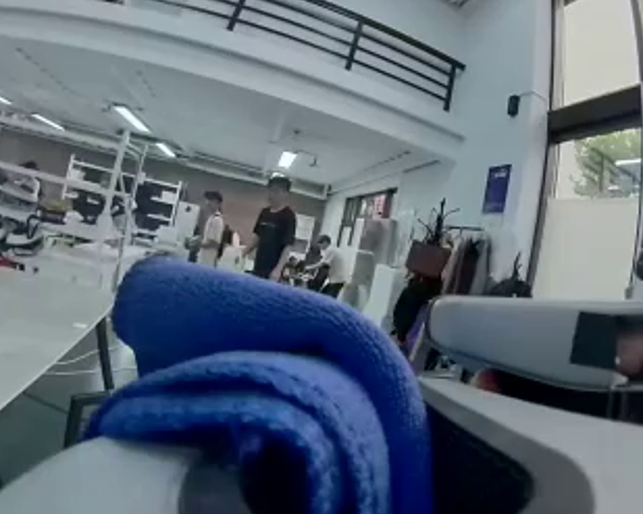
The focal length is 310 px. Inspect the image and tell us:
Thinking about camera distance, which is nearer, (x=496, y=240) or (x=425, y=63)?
(x=496, y=240)

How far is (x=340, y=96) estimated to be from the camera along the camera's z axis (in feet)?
9.404

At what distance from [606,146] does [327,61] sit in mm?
2823

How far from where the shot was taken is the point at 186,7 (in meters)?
2.582

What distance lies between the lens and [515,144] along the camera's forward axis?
2337 mm

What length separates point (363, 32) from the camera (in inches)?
118.35

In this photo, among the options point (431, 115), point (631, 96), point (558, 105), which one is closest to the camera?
point (631, 96)

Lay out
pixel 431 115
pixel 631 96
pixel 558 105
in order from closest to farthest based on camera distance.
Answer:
pixel 631 96, pixel 558 105, pixel 431 115

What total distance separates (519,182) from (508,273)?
829 millimetres

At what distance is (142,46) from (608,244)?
4264mm

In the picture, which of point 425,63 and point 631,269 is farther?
point 425,63

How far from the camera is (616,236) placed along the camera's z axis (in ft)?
5.300

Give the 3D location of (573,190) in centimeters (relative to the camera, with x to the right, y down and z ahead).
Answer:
(205.1, -51.9, 201.6)

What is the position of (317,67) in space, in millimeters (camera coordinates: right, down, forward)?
(-94, -1800, 2703)

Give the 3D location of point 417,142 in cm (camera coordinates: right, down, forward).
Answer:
(100.2, -123.1, 309.5)

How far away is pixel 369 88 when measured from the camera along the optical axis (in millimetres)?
2829

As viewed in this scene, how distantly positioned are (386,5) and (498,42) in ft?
4.781

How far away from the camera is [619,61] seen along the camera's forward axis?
154.3cm

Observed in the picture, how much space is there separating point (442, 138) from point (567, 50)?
163.5 centimetres

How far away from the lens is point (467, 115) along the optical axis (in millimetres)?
3094

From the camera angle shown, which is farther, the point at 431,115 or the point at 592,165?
the point at 431,115

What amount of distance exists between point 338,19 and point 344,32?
17.2cm

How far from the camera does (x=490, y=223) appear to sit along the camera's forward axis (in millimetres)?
2531
